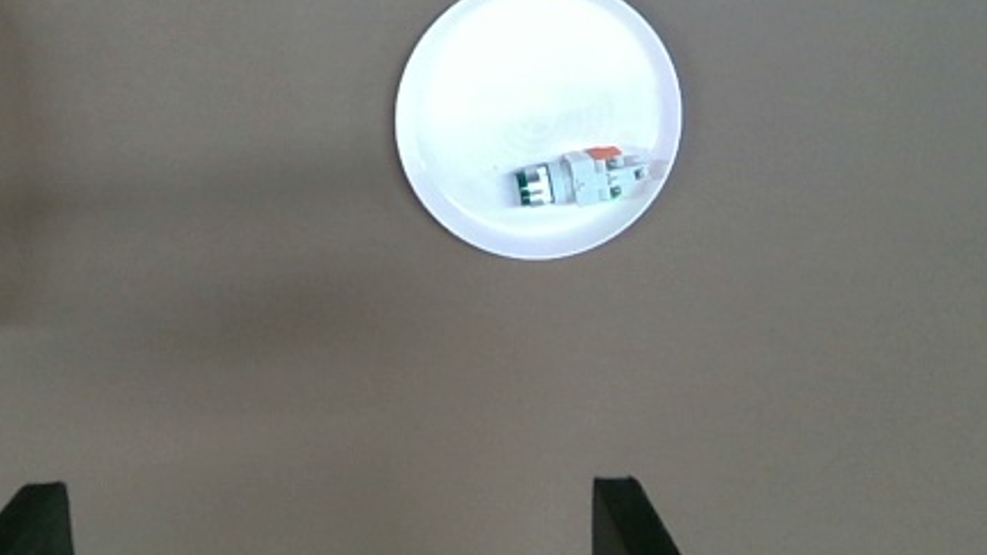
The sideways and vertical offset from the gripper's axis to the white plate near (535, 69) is eleven centimetres to the right and eight centimetres up.
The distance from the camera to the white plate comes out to fifty-eight centimetres.
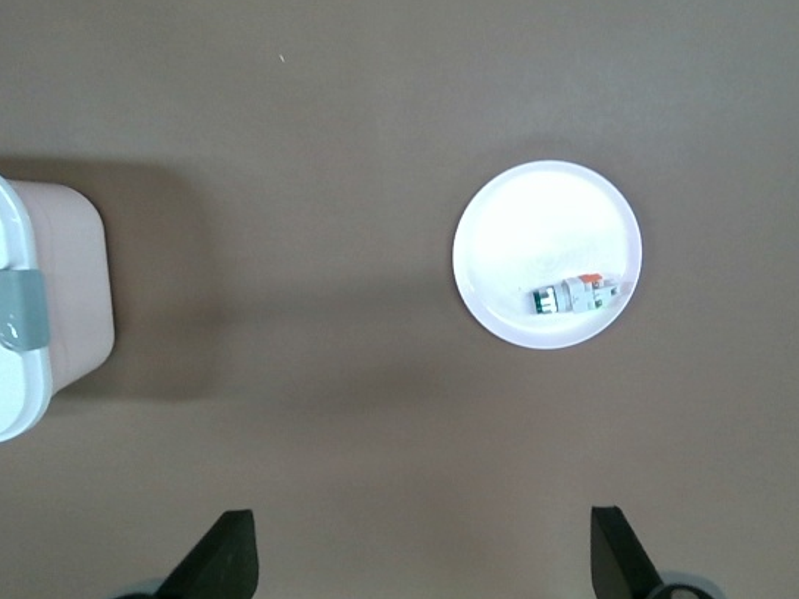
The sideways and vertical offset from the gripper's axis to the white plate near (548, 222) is ten centimetres to the right and ten centimetres up.
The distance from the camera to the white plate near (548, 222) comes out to fifty-six centimetres.
